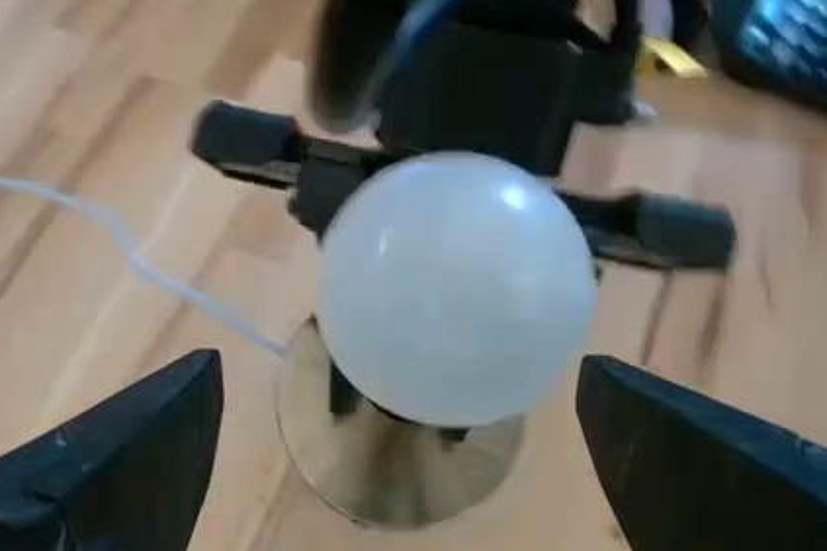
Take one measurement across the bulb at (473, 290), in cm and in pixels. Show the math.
True size ≈ 6.2 cm
Edges: (322, 279), (595, 300)
Size in the image = sqrt((595 - 322)^2 + (300 - 279)^2) = 274 px
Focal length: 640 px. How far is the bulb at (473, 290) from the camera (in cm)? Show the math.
Distance = focal length * true size / size in the image = 640 * 6.2 / 274 = 14.5 cm
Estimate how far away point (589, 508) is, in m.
0.34
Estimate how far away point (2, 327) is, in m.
0.39
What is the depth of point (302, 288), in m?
0.40
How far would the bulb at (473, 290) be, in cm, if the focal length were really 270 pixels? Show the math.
Distance = focal length * true size / size in the image = 270 * 6.2 / 274 = 6.1 cm
